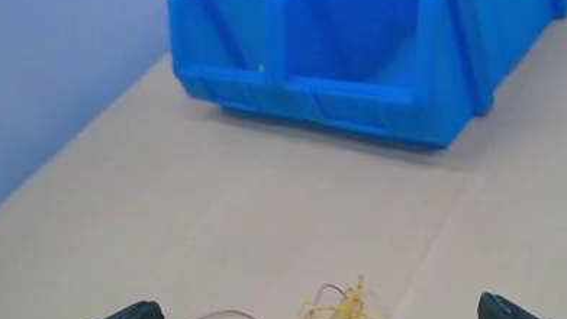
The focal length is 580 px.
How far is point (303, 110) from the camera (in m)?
0.468
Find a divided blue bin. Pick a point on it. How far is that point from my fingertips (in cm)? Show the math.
Where the fingertips would meet: pixel (317, 313), depth ≈ 14.9 cm
Divided blue bin: pixel (379, 10), depth ≈ 51.9 cm
Ahead = object depth - fingertip depth = 51.9 - 14.9 = 37.0 cm
Right of the fingertips ≈ 4.3 cm
Down from the fingertips ≈ -22.7 cm
Distance = √(ahead² + right² + down²) = √(37.0² + 4.3² + (-22.7)²) = 43.6 cm
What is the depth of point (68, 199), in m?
0.578
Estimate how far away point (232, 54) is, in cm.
58.8
